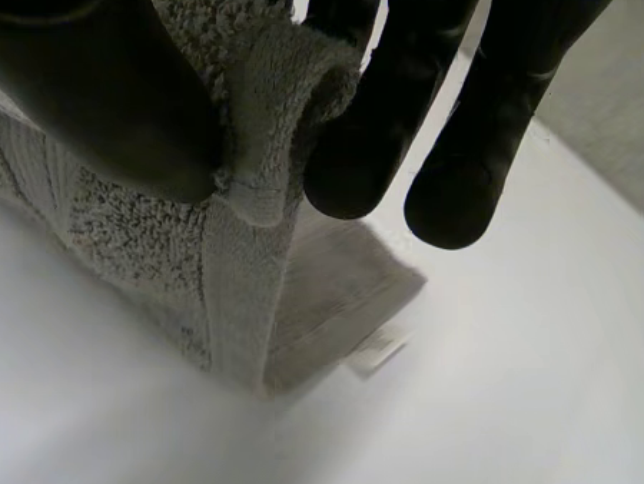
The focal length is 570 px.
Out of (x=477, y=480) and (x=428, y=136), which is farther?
(x=428, y=136)

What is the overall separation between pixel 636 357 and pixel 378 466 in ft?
0.92

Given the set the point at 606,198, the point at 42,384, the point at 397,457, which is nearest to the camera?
the point at 42,384

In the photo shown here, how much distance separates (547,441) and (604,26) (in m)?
0.48

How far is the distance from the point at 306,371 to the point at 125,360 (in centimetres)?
9.6

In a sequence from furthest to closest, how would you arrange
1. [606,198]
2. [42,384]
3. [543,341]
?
[606,198] → [543,341] → [42,384]

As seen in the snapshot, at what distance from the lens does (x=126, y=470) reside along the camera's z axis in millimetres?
223

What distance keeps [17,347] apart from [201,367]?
8.1cm

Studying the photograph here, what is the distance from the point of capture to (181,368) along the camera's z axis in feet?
0.85

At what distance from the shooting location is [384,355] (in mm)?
333

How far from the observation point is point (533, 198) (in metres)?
0.56

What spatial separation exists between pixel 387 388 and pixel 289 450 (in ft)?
0.25

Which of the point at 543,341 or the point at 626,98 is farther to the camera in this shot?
the point at 626,98

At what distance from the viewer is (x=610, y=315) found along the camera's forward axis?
0.48 m

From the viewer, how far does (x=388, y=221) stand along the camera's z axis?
0.41 meters

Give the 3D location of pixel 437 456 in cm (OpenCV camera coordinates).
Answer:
(6.2, 11.7, 31.2)

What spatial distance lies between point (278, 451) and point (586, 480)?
0.21 meters

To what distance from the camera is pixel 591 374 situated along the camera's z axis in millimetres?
424

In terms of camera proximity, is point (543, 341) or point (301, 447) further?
point (543, 341)

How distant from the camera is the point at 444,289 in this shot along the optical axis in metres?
0.40

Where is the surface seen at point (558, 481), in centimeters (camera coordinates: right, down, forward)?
(14.1, 14.3, 34.6)

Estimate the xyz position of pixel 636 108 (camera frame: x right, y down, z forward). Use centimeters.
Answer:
(34.4, -14.7, 65.1)

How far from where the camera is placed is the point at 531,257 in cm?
48.7
